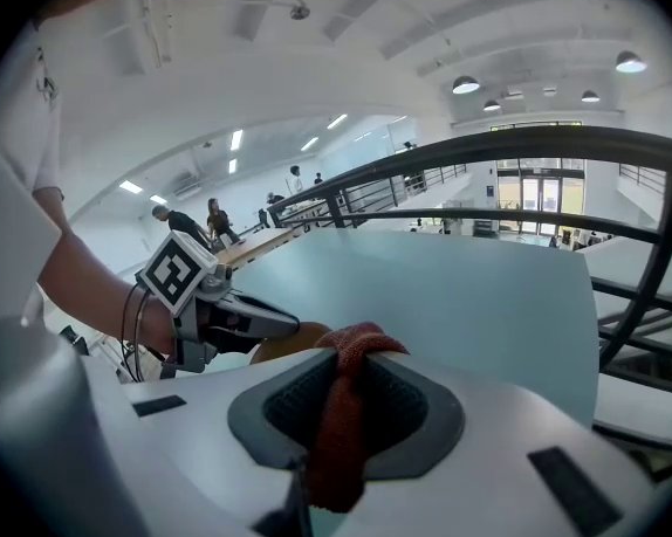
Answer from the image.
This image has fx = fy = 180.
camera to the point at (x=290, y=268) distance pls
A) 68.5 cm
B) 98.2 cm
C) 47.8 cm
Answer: A
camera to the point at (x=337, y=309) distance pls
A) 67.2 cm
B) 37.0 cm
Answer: B
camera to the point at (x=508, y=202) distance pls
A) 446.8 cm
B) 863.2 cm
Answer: A
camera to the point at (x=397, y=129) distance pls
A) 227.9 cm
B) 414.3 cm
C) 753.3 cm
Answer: B
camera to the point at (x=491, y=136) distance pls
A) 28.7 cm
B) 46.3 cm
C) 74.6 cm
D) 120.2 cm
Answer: A
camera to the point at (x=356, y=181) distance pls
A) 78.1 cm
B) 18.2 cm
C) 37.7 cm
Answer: A
